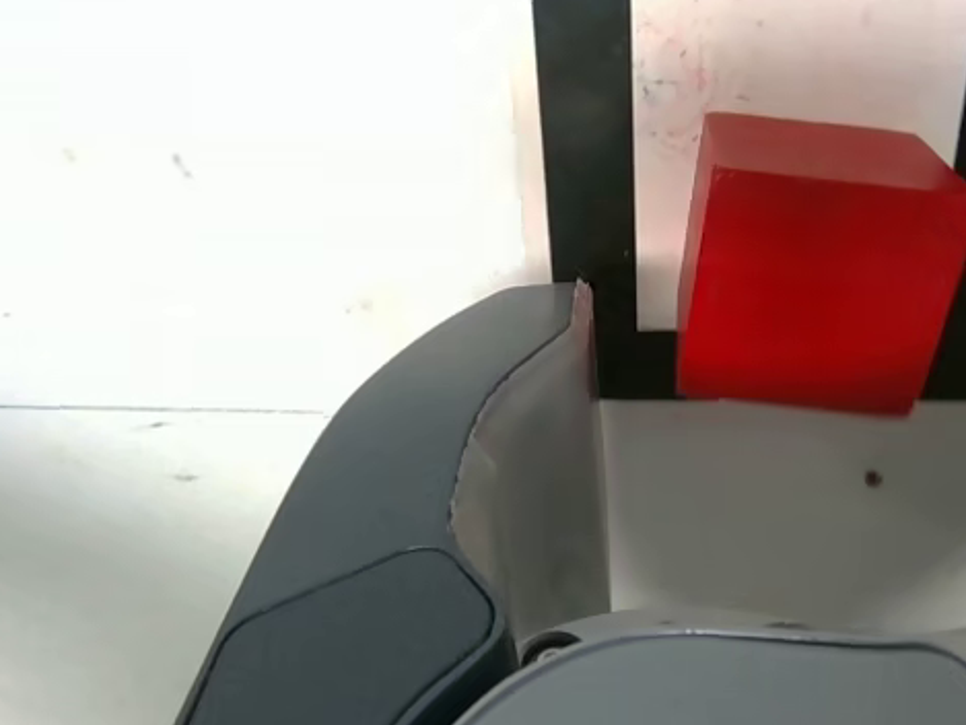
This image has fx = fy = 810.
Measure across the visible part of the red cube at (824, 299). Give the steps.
Actual size ≈ 5.1 cm
Edges: (813, 406), (842, 126)
Size in pixels = √((842 − 813)² + (406 − 126)²) = 281 px
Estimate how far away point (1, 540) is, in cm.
22.9
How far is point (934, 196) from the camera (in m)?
0.120
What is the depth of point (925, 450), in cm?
18.5
